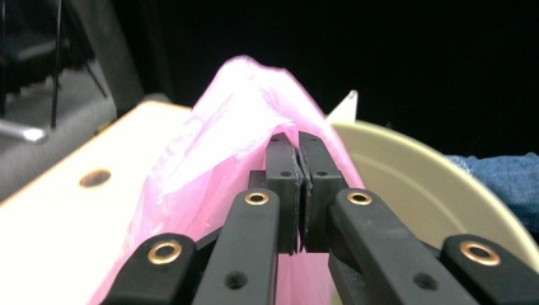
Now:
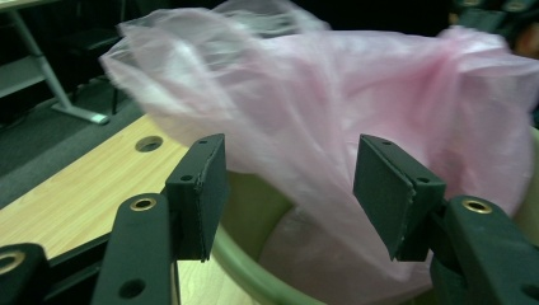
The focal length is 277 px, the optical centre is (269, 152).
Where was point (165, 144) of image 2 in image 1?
[113, 178]
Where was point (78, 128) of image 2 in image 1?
[8, 148]
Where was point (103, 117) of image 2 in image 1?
[40, 132]
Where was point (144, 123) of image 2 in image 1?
[89, 153]
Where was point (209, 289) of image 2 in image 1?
out of view
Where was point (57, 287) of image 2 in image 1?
on the gripper
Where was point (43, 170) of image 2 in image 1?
out of view
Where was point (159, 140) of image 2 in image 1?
[106, 174]
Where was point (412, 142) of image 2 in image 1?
hidden
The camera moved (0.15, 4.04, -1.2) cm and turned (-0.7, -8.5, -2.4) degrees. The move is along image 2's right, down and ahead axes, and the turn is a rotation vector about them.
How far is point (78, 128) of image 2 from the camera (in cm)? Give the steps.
Same point in image 1: (8, 148)
Lens distortion: small
Corrected for the turn = (8, 148) rotated by (0.7, 8.5, 2.4) degrees = (77, 136)
Disparity in y = 136 - 128 = 8 px, too small to triangulate
Estimated depth ≈ 174.3 cm
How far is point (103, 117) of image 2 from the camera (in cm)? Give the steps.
Same point in image 1: (40, 132)
Lens distortion: small
Corrected for the turn = (40, 132) rotated by (0.7, 8.5, 2.4) degrees = (103, 123)
Disparity in y = 123 - 117 = 6 px, too small to triangulate
Estimated depth ≈ 176.2 cm
